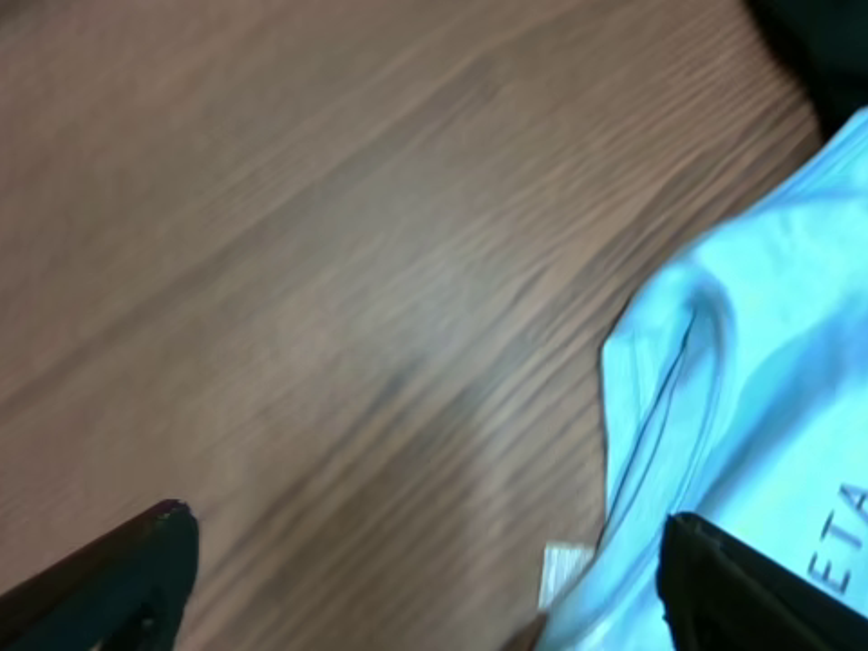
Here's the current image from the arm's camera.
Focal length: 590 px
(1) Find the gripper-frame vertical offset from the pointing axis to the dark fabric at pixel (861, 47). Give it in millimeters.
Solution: up 70
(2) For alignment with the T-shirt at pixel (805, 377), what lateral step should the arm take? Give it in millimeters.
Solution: right 152
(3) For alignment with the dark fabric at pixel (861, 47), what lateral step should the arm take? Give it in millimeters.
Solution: right 207
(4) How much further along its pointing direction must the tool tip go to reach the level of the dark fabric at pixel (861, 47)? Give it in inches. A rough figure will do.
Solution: 10
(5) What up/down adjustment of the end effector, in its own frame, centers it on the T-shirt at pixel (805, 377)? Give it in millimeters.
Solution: down 50
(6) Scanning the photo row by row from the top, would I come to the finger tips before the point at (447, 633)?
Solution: yes
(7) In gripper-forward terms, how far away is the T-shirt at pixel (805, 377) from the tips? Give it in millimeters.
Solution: 133
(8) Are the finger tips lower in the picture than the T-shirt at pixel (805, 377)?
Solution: yes
